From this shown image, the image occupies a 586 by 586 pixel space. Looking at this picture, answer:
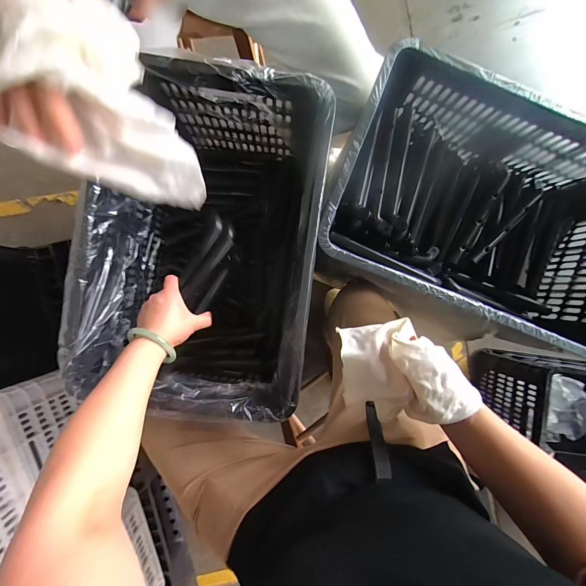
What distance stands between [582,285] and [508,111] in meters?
0.360

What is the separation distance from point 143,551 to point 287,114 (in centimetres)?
122.5

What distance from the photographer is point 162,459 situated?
543 mm

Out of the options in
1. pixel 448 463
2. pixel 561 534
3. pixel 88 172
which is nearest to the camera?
pixel 88 172

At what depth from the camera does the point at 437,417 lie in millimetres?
368

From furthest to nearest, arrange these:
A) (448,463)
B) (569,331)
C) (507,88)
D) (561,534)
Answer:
(569,331) > (507,88) > (448,463) > (561,534)

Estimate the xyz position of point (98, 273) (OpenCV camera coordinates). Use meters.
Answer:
(-0.317, -0.032, 0.482)

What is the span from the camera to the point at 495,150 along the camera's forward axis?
607mm

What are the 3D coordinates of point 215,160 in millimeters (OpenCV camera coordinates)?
(-181, -307, 688)

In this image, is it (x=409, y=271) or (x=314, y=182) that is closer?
(x=314, y=182)

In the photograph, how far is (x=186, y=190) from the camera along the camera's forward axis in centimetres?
35.6

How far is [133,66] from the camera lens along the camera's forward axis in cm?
27.0

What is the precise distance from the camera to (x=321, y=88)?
18.42 inches

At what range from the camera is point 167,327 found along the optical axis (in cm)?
43.9

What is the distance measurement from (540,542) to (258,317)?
520 millimetres

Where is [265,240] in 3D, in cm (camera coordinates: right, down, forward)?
(-6.4, -12.2, 69.0)

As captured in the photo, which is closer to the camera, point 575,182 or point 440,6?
point 575,182

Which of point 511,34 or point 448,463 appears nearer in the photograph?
point 448,463

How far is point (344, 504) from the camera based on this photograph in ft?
1.071

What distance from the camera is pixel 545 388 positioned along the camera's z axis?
2.505 feet

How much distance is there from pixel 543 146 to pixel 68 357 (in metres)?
0.902

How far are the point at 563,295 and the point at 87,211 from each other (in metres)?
0.892

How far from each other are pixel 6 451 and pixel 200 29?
0.906 meters
